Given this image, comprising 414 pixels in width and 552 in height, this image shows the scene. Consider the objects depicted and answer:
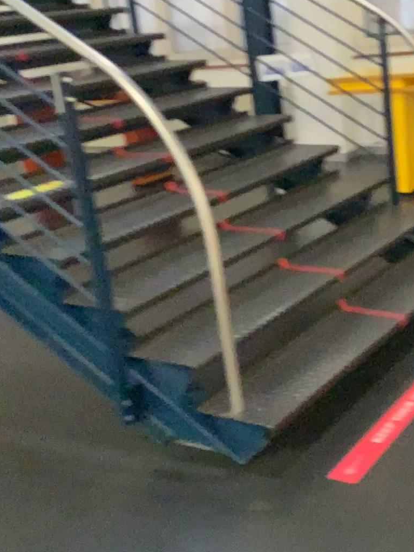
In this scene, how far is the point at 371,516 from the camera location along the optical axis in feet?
8.27

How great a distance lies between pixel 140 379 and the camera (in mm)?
3108

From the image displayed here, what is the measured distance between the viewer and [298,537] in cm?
249

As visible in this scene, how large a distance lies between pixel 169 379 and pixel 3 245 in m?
0.89

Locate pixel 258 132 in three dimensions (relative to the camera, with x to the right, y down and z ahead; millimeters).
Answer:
(281, -788, 4643)

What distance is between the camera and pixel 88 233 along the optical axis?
9.79 ft

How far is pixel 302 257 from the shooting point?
3.94 metres

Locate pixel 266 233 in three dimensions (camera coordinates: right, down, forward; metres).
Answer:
(0.28, -0.20, 3.95)

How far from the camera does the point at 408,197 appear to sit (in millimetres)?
4725

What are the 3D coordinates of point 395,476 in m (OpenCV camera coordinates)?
(0.60, 0.64, 2.70)

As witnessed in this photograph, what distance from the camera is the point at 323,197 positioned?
4444 millimetres

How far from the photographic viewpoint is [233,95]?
482 centimetres

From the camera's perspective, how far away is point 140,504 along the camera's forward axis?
279 cm

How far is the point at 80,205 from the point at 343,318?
49.1 inches
